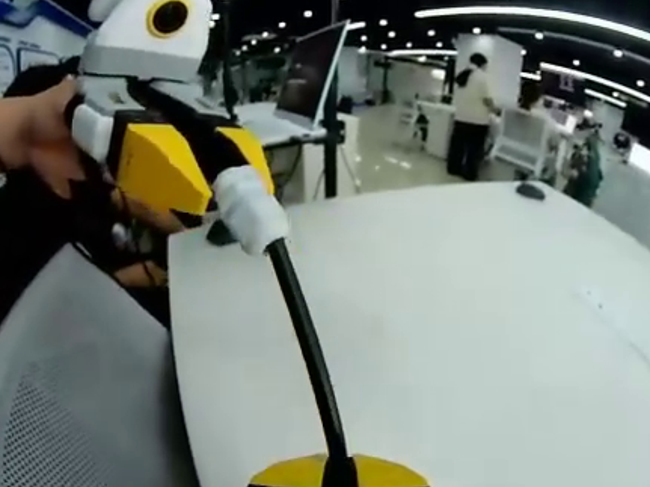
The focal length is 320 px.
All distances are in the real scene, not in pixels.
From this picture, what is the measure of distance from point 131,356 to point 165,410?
6.4cm

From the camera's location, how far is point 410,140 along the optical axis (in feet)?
14.596

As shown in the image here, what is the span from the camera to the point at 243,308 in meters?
0.381

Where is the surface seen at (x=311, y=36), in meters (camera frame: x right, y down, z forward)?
(-0.033, -0.508, 0.658)

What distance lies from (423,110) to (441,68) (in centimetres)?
157.6

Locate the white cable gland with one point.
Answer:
(249, 211)

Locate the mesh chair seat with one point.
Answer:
(59, 433)

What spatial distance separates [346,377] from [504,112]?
2.903 meters

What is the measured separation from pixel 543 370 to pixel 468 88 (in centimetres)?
354.2

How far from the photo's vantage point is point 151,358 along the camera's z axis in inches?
11.37

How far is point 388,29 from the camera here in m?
5.053

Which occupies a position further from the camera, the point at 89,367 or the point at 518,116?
the point at 518,116

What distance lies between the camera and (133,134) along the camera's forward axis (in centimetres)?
10.1

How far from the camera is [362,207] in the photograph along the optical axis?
65.0cm

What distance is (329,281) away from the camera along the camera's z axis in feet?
1.409

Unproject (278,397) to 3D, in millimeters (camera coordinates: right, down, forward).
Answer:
(-44, 141, 268)

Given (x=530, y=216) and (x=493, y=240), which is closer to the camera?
(x=493, y=240)

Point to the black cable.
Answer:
(303, 336)

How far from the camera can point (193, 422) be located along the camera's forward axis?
0.784 feet

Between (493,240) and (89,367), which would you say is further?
(493,240)
